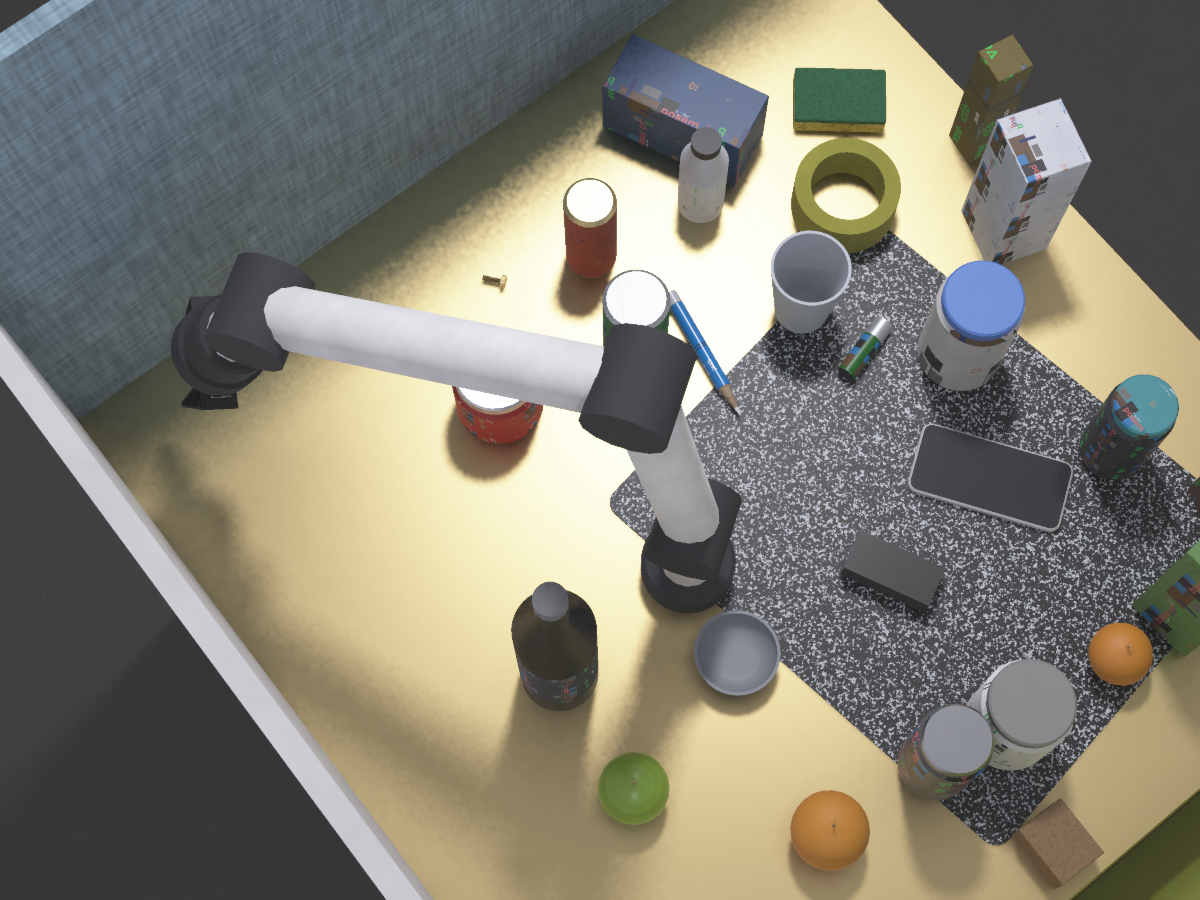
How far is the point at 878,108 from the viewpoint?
81.75 inches

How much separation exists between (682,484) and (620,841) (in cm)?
41.8

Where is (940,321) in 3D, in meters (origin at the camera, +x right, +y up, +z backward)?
(0.326, 0.123, -1.888)

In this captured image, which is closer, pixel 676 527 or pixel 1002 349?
pixel 676 527

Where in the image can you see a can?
(590,227)

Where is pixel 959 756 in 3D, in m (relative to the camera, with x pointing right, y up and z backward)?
(0.318, -0.271, -1.745)

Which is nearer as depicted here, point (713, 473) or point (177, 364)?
point (177, 364)

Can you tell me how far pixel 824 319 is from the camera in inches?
78.73

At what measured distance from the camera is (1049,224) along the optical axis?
1.98 meters

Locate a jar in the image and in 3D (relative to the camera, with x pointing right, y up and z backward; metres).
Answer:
(946, 751), at (0.307, -0.267, -1.747)

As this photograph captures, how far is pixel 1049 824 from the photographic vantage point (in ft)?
6.01

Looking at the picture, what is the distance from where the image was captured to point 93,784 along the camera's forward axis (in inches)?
103.54

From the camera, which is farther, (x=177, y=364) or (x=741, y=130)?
(x=741, y=130)

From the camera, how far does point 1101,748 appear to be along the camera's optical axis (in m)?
1.89

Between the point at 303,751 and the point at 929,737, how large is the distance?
1.986ft

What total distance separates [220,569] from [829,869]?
0.66 m

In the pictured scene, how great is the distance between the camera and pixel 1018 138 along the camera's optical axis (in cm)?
186.6

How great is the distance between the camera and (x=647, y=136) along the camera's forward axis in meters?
2.07

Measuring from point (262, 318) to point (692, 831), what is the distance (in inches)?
25.38
